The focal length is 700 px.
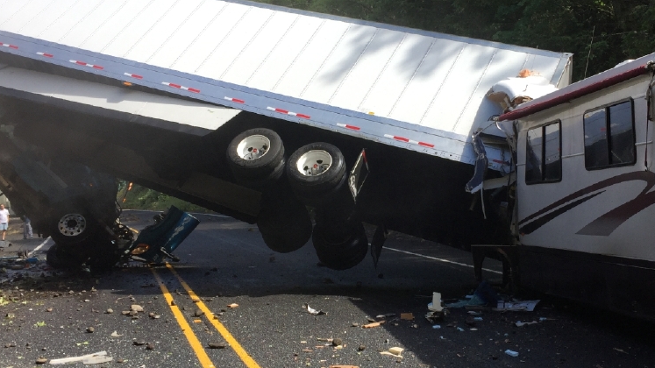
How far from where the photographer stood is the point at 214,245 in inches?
753

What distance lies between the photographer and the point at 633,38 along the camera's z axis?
14.1m

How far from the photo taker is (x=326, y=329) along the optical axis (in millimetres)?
7300

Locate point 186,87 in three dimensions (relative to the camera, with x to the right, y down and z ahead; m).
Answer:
(-2.06, -1.41, 10.37)

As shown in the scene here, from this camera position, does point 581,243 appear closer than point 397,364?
No

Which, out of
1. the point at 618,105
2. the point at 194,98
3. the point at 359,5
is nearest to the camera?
the point at 618,105

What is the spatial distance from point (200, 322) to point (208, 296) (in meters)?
1.88

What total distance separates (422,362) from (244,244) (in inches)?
560

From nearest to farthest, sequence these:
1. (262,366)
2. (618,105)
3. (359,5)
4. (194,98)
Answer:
(262,366) < (618,105) < (194,98) < (359,5)

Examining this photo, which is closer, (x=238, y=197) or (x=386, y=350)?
(x=386, y=350)

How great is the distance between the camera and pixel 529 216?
9.13 m

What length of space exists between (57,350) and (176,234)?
6.52m

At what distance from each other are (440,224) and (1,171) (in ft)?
23.2

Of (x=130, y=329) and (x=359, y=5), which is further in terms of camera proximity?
(x=359, y=5)

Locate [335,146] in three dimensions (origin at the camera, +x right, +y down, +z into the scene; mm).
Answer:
(114, -527, 9920)

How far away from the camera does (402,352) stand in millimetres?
6241

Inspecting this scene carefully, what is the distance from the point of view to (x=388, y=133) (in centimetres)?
956

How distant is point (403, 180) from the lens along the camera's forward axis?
10.5 m

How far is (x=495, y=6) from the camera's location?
65.9 ft

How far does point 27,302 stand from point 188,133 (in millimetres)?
3066

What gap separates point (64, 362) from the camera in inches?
239

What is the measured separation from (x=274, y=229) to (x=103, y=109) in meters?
3.08

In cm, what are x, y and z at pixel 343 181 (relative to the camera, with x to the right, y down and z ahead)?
(22, -3, 957)
